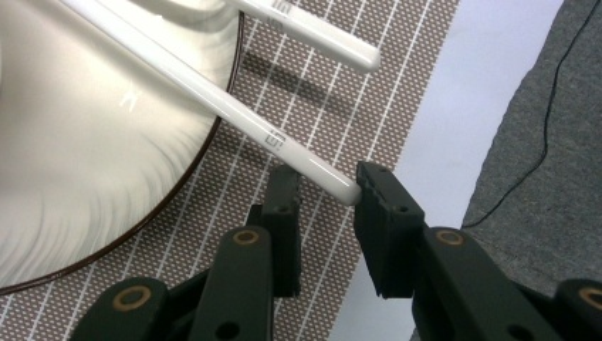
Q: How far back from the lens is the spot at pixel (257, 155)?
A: 13 centimeters.
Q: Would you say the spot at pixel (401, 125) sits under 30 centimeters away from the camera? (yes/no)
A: Yes.
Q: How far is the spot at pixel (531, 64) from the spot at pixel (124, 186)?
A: 17 centimeters.
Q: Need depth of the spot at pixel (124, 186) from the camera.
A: 11 centimeters.
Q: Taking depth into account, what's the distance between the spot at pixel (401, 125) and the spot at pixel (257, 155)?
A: 6 centimeters.
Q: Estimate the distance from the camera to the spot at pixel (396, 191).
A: 8 centimeters.
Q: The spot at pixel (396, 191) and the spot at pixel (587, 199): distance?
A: 106 centimeters.
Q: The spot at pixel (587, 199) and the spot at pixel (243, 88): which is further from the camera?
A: The spot at pixel (587, 199).
